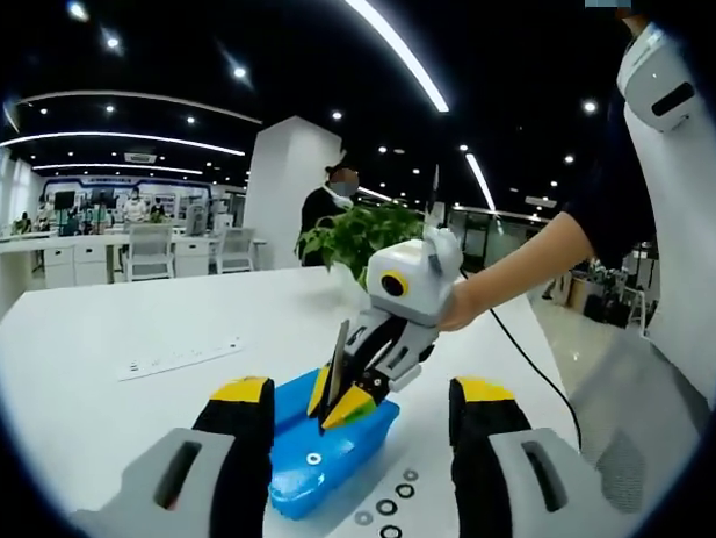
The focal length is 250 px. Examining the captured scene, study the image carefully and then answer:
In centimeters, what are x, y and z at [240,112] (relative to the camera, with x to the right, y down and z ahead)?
(-180.9, -241.2, 289.1)

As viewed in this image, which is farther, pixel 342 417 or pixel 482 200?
pixel 482 200

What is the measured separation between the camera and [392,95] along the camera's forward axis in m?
2.61

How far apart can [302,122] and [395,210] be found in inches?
122.23

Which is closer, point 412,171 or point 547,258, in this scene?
point 547,258

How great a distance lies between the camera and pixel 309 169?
10.756 ft

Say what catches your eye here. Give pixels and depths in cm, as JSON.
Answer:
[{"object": "potted plant", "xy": [355, 229], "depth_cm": 68.9}, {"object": "container", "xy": [320, 461], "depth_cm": 18.7}]

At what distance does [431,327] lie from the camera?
208 mm

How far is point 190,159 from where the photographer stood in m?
4.26

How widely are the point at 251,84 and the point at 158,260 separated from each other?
2414 millimetres

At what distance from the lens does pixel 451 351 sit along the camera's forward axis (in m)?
0.49

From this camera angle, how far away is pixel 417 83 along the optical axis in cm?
188.0

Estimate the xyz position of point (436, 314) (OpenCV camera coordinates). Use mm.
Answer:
(66, 38, 195)

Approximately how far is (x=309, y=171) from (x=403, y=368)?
11.526ft

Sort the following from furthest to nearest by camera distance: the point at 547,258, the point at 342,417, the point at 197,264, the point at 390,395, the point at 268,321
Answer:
the point at 197,264 → the point at 268,321 → the point at 390,395 → the point at 547,258 → the point at 342,417

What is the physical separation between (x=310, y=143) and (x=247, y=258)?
74.01 inches

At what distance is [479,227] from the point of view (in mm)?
5084

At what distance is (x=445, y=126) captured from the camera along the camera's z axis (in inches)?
124.48
